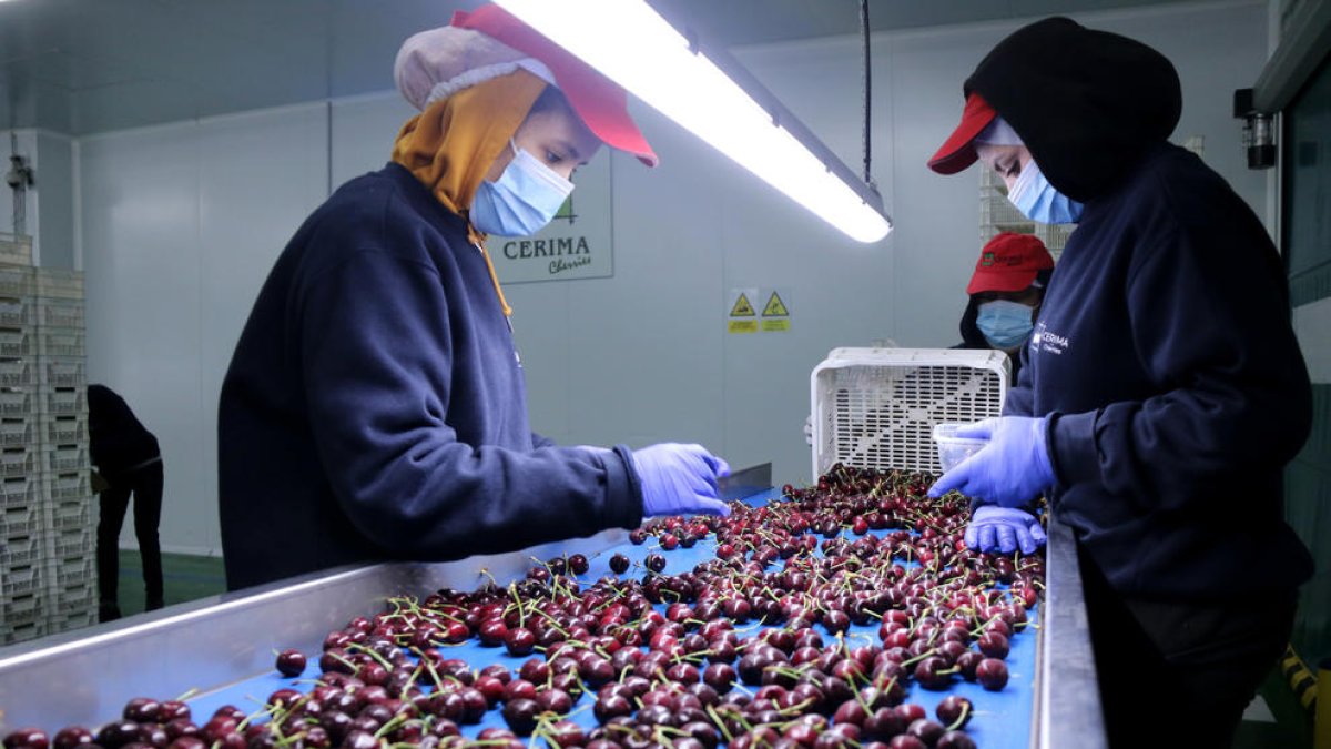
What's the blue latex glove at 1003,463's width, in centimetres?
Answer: 10.8 cm
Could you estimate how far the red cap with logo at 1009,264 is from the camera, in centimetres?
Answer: 229.9 cm
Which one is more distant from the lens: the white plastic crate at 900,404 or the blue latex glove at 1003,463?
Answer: the white plastic crate
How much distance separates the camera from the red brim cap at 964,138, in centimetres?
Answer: 154.1 cm
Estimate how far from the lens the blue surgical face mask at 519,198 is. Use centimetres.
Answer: 144.6 cm
